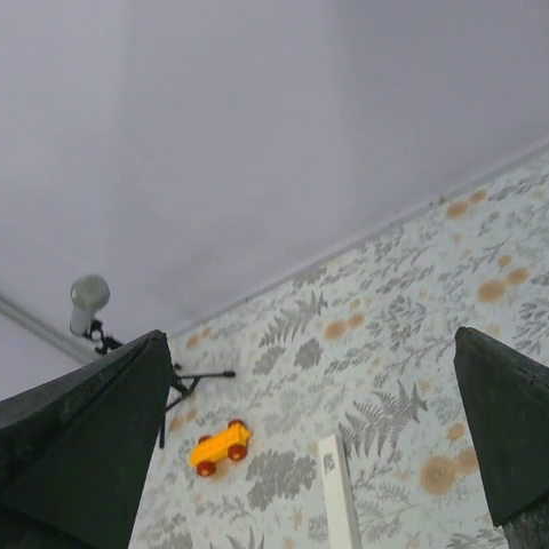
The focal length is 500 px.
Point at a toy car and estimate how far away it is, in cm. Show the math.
Position in the image: (220, 446)
Opposite edges: (191, 465), (249, 432)
Span in pixels = √((249 - 191)² + (465 - 432)²) = 67 px
Actual span ≈ 10.7 cm
Distance from the camera = focal length · actual span / span in pixels = 500 · 10.7 / 67 = 79.9 cm
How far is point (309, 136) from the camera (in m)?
0.83
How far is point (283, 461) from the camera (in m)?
0.72
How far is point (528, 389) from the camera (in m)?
0.10
